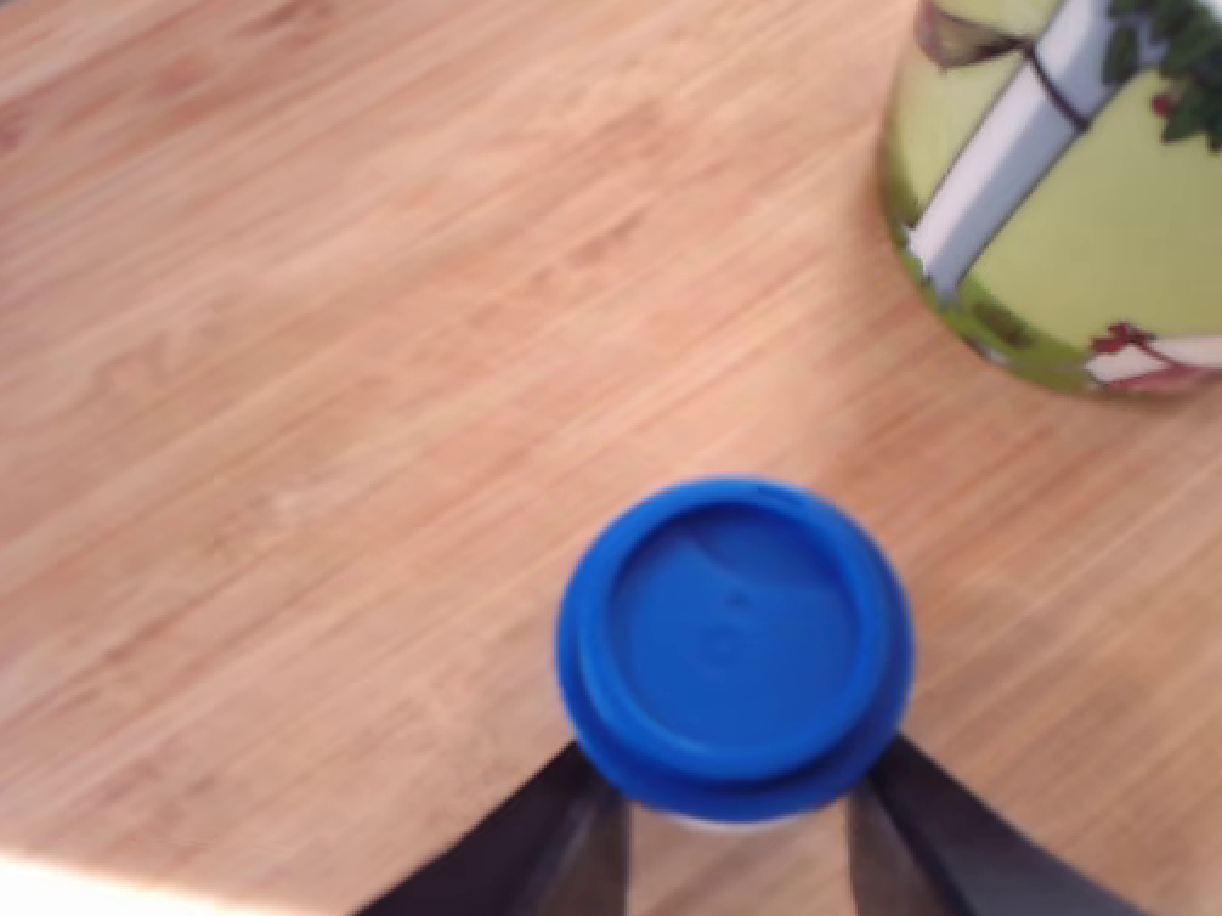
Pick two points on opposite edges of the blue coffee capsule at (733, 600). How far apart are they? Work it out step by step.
Real size: about 3.1 cm
Edge pixels: (733, 479), (733, 822)
Apparent size = 822 - 479 = 343 px
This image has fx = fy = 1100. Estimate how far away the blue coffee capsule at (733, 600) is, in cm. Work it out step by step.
Depth = focal length * real size / apparent size = 1100 * 3.1 / 343 = 9.9 cm
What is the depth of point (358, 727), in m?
0.144
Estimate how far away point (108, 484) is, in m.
0.146
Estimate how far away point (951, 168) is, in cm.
13.6
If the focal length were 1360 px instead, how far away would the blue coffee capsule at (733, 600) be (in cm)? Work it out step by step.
Depth = focal length * real size / apparent size = 1360 * 3.1 / 343 = 12.3 cm
